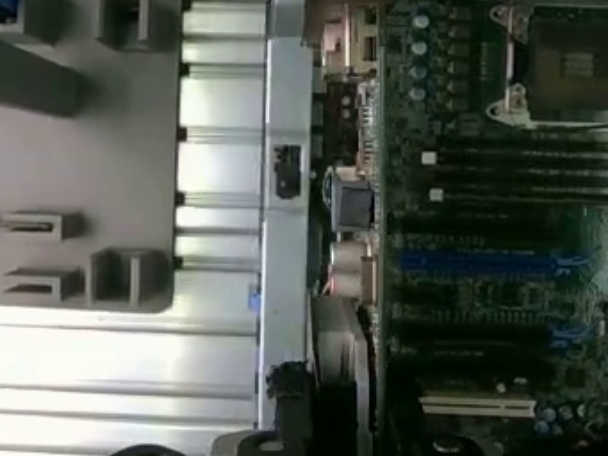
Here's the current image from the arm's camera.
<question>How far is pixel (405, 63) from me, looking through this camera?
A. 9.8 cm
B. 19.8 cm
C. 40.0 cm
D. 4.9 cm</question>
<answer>C. 40.0 cm</answer>
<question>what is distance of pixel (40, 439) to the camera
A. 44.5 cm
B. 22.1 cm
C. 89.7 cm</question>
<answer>A. 44.5 cm</answer>
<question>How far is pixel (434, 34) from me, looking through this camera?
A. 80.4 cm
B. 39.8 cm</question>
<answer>B. 39.8 cm</answer>
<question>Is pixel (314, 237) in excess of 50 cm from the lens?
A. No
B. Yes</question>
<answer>A. No</answer>
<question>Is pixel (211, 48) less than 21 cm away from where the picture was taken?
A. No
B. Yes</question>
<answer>A. No</answer>
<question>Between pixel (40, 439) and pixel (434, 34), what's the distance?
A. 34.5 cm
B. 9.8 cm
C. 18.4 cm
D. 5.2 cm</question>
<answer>A. 34.5 cm</answer>
